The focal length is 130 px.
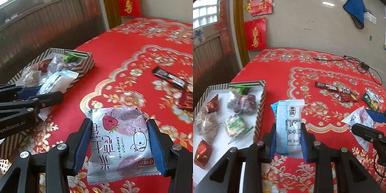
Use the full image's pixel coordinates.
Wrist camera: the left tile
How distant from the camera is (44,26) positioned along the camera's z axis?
0.52 metres

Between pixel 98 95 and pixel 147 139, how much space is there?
0.17 m

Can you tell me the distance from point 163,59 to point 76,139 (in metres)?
0.29

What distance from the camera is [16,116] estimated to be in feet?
0.34

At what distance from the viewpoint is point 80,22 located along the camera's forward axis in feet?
2.05

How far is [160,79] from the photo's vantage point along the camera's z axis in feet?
0.79

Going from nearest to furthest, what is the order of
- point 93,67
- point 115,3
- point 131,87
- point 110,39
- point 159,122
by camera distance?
point 159,122 → point 131,87 → point 93,67 → point 110,39 → point 115,3

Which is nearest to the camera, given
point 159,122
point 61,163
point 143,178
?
point 61,163

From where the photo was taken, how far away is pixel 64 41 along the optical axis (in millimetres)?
620

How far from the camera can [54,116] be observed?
25.6cm

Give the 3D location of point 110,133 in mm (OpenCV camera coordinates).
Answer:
(11, 31, 109)

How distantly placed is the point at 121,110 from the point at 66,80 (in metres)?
0.10

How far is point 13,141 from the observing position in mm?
218

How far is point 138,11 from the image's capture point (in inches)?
22.11

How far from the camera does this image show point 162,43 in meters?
0.34

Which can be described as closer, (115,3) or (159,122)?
(159,122)

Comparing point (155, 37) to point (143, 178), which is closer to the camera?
point (143, 178)

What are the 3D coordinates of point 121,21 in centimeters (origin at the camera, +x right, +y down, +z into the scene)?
(14.5, -47.6, 73.1)

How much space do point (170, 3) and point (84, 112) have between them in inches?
24.54

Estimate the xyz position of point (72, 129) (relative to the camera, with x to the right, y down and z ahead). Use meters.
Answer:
(-0.043, 0.057, 0.223)

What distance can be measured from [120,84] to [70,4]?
1.788ft

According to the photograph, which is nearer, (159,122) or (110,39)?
(159,122)

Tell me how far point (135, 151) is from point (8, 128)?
11.2 cm
